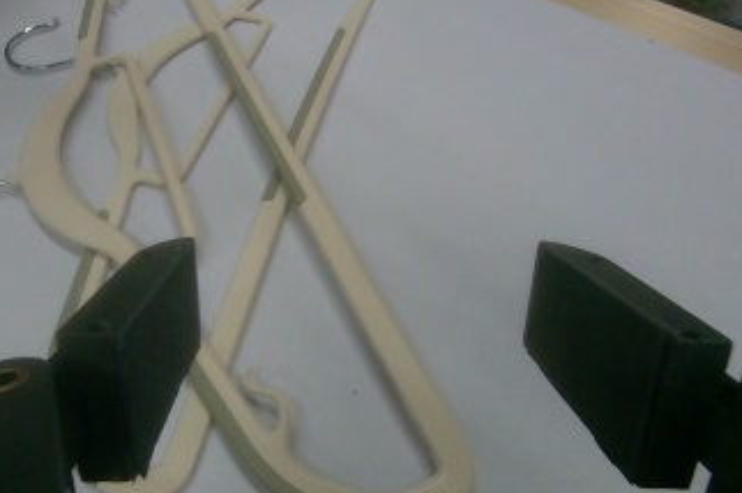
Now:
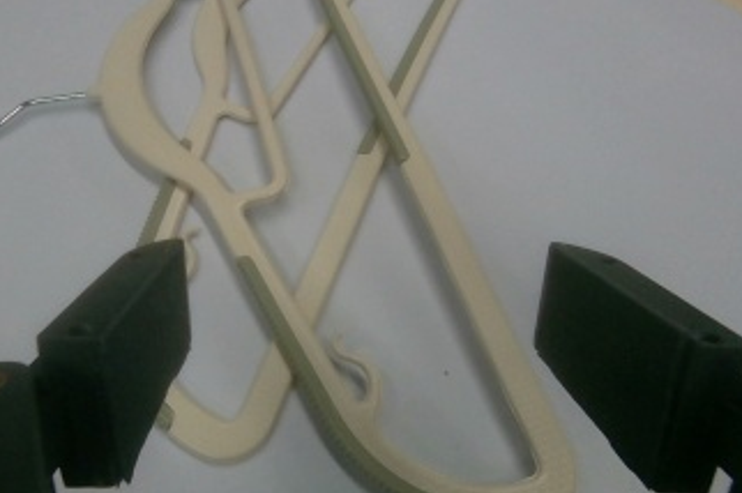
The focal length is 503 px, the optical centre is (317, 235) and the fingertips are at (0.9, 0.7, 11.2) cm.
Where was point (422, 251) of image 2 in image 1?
[326, 282]
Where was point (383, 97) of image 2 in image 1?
[281, 147]
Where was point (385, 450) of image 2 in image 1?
[297, 472]
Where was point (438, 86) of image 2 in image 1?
[334, 129]
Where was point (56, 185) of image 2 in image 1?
out of view
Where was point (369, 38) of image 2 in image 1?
[269, 93]
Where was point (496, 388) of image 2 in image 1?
[399, 399]
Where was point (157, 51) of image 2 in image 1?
[74, 132]
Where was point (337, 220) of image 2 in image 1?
[246, 264]
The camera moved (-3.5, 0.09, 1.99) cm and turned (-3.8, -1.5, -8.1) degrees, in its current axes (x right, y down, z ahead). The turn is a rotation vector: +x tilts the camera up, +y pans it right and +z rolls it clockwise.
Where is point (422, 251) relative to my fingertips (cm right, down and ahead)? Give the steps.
Match in image 1: (326, 282)
Lens distortion: small
Corrected for the turn = (326, 282) rotated by (3.8, 1.5, 8.1) degrees = (335, 250)
Disparity in x = 335 − 422 = -87 px
Pixels from centre = 335 − 317 = 18 px
Depth = (focal length × move right − pixels from centre × move ahead) ÷ disparity = (503 × (-3.5) − 18 × 1.99) ÷ (-87) = (-1760.5 − 35.82) ÷ (-87) = -1796.32 ÷ (-87) = 20.6 cm
Right of the camera = (x − centre x) × depth ÷ focal length = (422 − 317) × 20.6 ÷ 503 = 4.3 cm
Down from the camera = (y − centre y) × depth ÷ focal length = (251 − 235) × 20.6 ÷ 503 = 0.7 cm
Offset = (right, down, depth) − fingertips = (4.3, 0.7, 20.6) − (0.9, 0.7, 11.2) = (3.4, 0.0, 9.4) cm
Between the fingers? no
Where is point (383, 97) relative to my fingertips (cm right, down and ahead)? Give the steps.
Match in image 1: (281, 147)
Lens distortion: small
Corrected for the turn = (281, 147) rotated by (3.8, 1.5, 8.1) degrees = (309, 109)
Disparity in x = 309 − 383 = -74 px
Pixels from centre = 309 − 317 = -8 px
Depth = (focal length × move right − pixels from centre × move ahead) ÷ disparity = (503 × (-3.5) − (-8) × 1.99) ÷ (-74) = (-1760.5 − (-15.92)) ÷ (-74) = -1744.58 ÷ (-74) = 23.6 cm
Right of the camera = (x − centre x) × depth ÷ focal length = (383 − 317) × 23.6 ÷ 503 = 3.1 cm
Down from the camera = (y − centre y) × depth ÷ focal length = (97 − 235) × 23.6 ÷ 503 = -6.5 cm
Offset = (right, down, depth) − fingertips = (3.1, -6.5, 23.6) − (0.9, 0.7, 11.2) = (2.2, -7.2, 12.4) cm
Between the fingers? no
